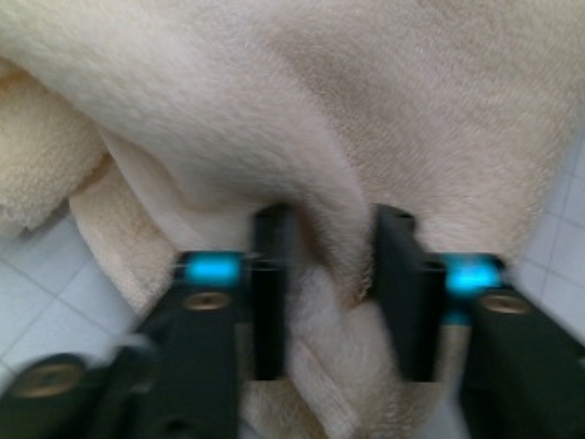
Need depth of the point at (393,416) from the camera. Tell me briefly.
82 mm.
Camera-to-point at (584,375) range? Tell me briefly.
About 52 mm.
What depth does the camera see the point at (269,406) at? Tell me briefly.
Depth: 82 mm.
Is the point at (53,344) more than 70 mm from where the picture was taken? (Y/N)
Y.
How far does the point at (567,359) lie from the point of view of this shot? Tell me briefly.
55 mm from the camera.
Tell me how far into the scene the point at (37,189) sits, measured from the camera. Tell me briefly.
Somewhere near 98 mm.
